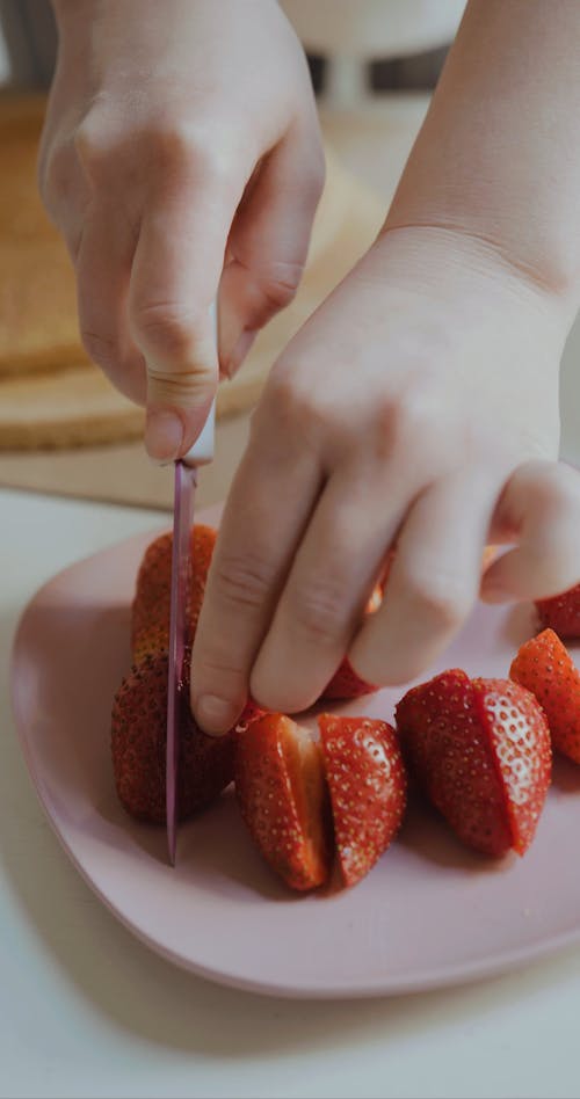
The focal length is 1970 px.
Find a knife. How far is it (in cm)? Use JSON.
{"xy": [179, 605], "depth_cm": 40.4}
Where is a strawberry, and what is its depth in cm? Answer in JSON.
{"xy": [479, 757], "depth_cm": 39.3}
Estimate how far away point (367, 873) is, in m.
0.392
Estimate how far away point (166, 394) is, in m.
0.413
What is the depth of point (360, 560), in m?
0.369
